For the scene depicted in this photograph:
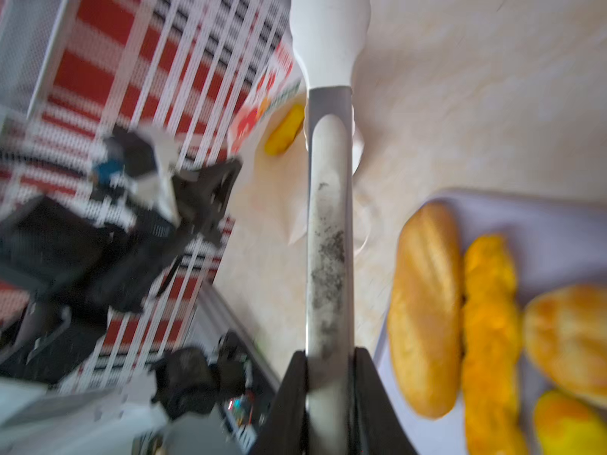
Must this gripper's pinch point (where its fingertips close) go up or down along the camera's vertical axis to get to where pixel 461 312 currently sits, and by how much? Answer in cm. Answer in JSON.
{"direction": "down", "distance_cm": 2.8}

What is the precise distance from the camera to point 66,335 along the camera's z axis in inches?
10.46

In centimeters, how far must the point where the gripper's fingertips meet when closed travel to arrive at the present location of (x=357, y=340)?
27.0

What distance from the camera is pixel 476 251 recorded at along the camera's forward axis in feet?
0.76

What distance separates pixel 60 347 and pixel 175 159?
0.20 metres

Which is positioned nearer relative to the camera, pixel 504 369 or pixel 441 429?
pixel 504 369

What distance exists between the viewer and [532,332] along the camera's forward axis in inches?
7.31

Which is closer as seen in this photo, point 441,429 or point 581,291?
point 581,291

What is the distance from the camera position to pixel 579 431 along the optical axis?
16.1 centimetres

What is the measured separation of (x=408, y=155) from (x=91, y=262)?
37.6 centimetres

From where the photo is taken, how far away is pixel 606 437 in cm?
15.4

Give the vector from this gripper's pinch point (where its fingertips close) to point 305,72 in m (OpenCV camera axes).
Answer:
(-0.006, -0.099, -0.008)

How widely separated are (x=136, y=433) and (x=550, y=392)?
487 millimetres

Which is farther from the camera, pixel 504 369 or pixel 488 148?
pixel 488 148

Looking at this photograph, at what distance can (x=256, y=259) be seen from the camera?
0.56 meters

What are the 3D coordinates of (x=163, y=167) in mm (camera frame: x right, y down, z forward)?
(-128, -53, 247)

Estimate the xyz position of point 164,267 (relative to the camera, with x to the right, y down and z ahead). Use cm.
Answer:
(-15.3, 4.2, 30.1)

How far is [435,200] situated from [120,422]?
0.49m

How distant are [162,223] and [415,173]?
306mm

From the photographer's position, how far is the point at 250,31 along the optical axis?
0.64 metres

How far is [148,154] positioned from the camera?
0.23 m

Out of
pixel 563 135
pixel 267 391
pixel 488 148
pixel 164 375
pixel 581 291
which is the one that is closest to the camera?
pixel 581 291

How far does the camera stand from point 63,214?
0.808 ft

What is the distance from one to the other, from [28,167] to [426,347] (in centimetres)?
68.6

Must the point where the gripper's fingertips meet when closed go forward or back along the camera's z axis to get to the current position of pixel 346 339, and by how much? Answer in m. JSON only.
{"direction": "back", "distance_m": 0.021}

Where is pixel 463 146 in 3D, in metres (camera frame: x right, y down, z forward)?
(0.192, -0.090, 0.288)

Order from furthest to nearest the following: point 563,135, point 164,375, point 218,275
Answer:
1. point 218,275
2. point 164,375
3. point 563,135
